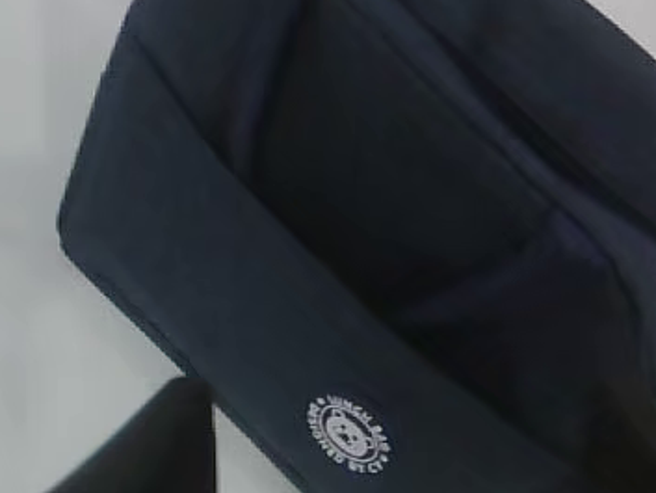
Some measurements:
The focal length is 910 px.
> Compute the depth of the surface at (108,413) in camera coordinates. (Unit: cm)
36.7 cm
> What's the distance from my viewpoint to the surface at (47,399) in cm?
36.4 cm
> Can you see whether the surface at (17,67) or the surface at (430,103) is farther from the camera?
the surface at (17,67)
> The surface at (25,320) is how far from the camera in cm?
37.7 cm
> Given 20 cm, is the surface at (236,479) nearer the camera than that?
no
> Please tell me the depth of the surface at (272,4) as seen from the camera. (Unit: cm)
23.1 cm
